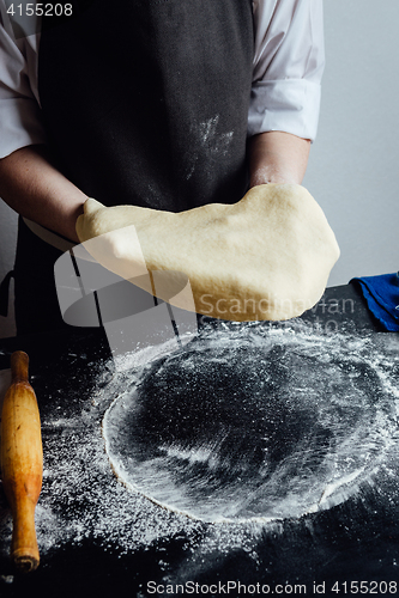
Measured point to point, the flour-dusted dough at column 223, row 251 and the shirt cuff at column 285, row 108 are 43.4cm apart.
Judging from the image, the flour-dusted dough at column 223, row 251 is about 33.0cm long.
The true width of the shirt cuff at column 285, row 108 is 12.3cm.
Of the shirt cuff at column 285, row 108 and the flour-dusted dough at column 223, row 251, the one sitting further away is the shirt cuff.
